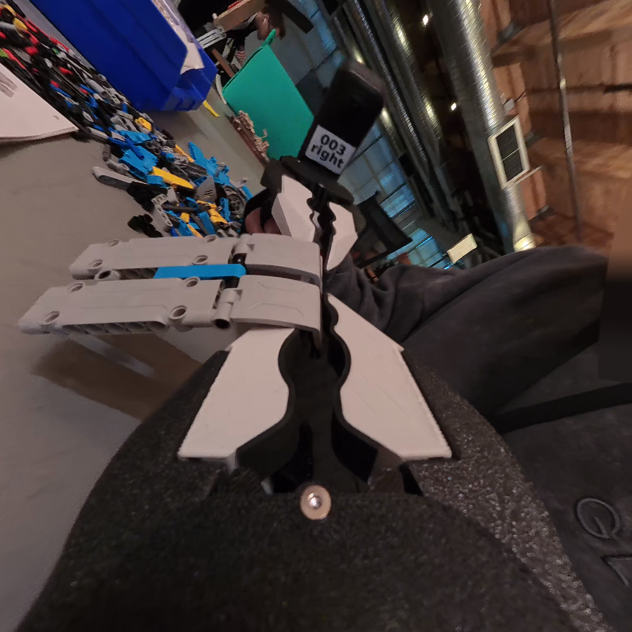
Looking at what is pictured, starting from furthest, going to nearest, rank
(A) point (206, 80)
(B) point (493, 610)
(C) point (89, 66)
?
1. (A) point (206, 80)
2. (C) point (89, 66)
3. (B) point (493, 610)

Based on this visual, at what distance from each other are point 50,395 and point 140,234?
0.156 meters

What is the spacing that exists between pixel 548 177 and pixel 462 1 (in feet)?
7.665

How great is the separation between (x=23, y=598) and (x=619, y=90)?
432.9 centimetres

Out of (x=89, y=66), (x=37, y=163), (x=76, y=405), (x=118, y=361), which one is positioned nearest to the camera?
(x=76, y=405)

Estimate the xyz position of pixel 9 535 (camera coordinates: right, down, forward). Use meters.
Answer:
(-0.100, 0.072, 0.091)

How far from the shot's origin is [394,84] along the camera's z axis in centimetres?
467.6

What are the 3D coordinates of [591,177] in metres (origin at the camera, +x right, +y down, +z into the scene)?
(3.095, -1.559, 3.124)

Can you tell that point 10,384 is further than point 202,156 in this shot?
No

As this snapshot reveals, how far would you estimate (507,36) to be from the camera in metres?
3.185

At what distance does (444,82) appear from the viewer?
4141mm

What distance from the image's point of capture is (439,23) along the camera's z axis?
2951mm

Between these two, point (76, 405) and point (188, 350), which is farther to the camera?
point (188, 350)

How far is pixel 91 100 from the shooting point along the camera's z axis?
0.275 meters

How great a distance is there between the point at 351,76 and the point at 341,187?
3.17 inches

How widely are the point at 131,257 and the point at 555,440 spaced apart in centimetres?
30.9

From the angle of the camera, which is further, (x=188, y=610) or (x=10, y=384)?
(x=10, y=384)

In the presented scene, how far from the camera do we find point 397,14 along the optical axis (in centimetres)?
395.5

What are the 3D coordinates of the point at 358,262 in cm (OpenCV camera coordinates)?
(21.5, -27.1, 140.9)

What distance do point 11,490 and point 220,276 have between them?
0.338 ft

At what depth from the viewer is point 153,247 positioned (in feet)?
0.422

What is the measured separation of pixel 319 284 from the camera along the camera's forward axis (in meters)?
0.126

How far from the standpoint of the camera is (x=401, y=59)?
4186 mm
